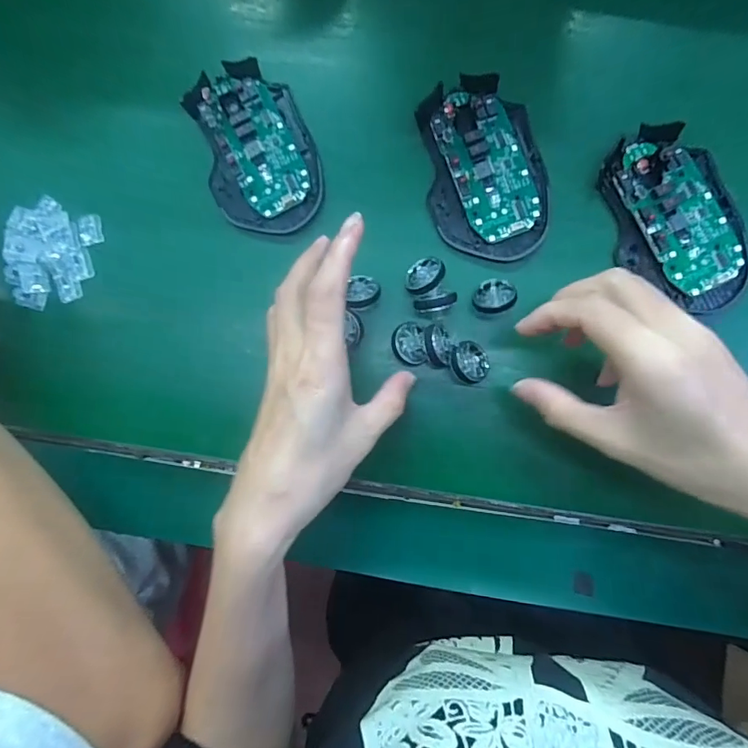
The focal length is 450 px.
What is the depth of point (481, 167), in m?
0.273
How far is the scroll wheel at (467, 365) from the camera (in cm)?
27.6
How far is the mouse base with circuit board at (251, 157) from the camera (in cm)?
29.3
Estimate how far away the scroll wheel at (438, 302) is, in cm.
28.1
